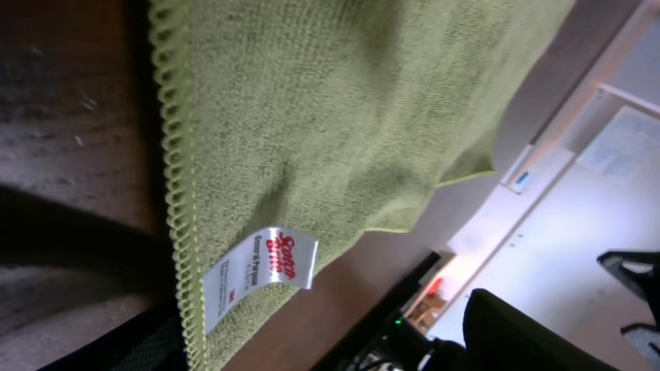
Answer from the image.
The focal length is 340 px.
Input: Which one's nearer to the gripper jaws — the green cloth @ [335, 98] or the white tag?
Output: the white tag
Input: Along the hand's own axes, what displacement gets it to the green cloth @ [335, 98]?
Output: 0.1 inches right, 2.0 inches up and 1.2 inches forward
